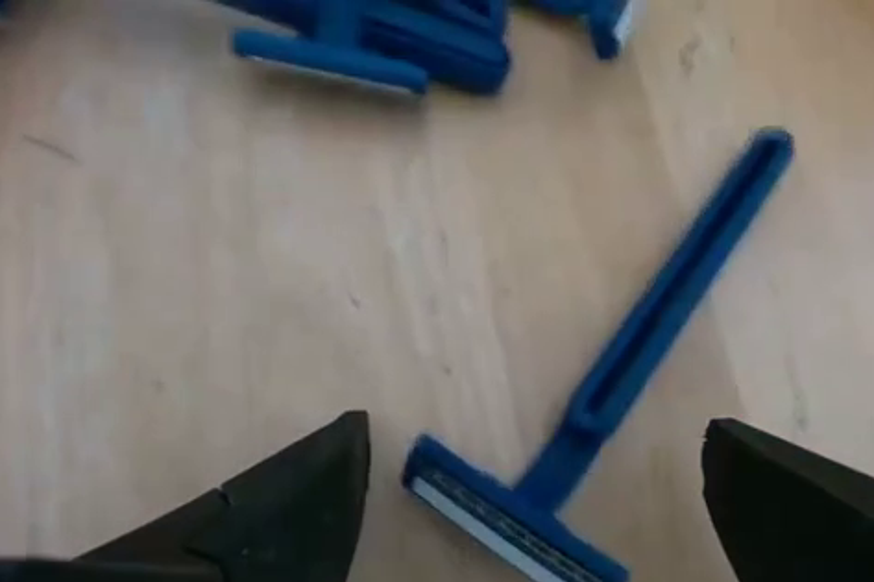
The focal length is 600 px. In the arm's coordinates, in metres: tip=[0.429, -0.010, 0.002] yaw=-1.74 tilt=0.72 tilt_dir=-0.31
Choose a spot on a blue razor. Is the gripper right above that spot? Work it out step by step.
Blue razor: at (618, 390)
Going straight down, the gripper lands at: (526, 439)
Gap right in the image ≈ 0.018 m
Gap up in the image ≈ 0.009 m
Image right, in the arm's axes = (cos(yaw), sin(yaw)) = (cos(-1.74), sin(-1.74)) = (-0.168, -0.986)
Image up, in the arm's axes = (-sin(yaw), cos(yaw)) = (0.986, -0.168)
Move = gap right × image right + gap up × image up = 0.018 × (-0.168, -0.986) + 0.009 × (0.986, -0.168) = (0.006, -0.019) m
Goal = tip + move = (0.429, -0.010) + (0.006, -0.019) = (0.435, -0.029) m
Length of the move = √(0.006² + (-0.019)²) = 0.01992 m
Lined up (within 0.02 m)? 0.01992 < 0.02, so yes
